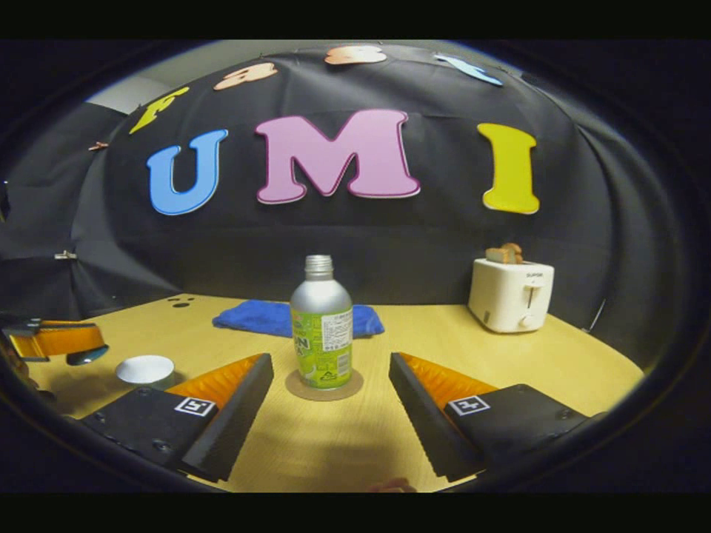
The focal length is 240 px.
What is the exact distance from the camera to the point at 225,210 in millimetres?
605

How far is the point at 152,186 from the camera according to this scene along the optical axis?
0.547 m

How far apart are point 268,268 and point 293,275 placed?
0.075m

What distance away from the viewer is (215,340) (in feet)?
1.296

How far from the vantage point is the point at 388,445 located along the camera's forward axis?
0.163 metres

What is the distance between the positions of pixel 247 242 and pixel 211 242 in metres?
0.130

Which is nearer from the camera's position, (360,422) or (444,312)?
(360,422)

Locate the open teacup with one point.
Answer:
(147, 369)

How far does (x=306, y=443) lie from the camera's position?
0.162 m

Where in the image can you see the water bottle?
[320,333]

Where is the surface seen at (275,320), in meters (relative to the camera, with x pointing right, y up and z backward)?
(-0.161, -0.125, -0.467)

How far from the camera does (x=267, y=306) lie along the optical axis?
55.3 cm

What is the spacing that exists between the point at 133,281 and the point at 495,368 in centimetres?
99.3

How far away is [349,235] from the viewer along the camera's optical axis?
597 millimetres

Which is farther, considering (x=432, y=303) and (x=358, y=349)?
(x=432, y=303)

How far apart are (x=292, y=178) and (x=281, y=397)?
549 millimetres

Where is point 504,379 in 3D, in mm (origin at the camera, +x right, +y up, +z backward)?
(215, -166, -255)

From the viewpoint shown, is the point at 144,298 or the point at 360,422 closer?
the point at 360,422

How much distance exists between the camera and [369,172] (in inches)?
21.76
